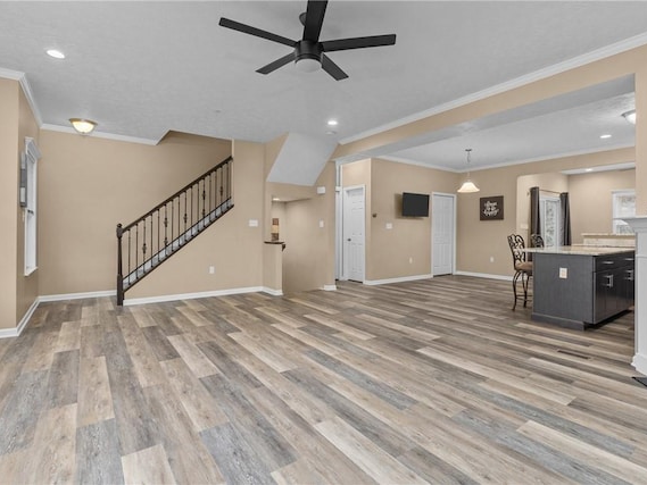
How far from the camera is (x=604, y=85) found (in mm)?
3122

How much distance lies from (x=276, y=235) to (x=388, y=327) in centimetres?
440

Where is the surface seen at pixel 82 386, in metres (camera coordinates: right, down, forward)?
(-1.78, 1.07, 2.49)

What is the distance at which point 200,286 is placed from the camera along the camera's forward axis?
19.3 feet

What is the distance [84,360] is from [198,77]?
3.00 m

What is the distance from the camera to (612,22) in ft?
8.64

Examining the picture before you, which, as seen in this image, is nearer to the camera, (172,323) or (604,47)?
(604,47)

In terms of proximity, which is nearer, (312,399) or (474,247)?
(312,399)

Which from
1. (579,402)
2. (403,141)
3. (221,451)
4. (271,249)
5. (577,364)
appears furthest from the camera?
(271,249)

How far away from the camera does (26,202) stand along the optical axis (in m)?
4.10

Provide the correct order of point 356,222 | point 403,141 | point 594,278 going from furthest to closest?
point 356,222
point 403,141
point 594,278

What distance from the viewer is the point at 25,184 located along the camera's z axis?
397 cm

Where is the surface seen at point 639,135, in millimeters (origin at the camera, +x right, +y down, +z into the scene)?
(2685, -907, 2842)

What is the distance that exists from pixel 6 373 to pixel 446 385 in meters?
3.47

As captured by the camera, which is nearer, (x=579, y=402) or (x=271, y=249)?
(x=579, y=402)

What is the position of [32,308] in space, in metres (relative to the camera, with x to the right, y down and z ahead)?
(-4.04, 0.92, 4.70)

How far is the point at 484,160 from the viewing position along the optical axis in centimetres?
790

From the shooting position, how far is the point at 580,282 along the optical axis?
156 inches

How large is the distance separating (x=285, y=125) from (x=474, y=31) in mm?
3091

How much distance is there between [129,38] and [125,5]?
49 cm

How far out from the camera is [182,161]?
6715mm

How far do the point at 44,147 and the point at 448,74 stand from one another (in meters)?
6.11

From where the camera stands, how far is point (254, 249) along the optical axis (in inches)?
253
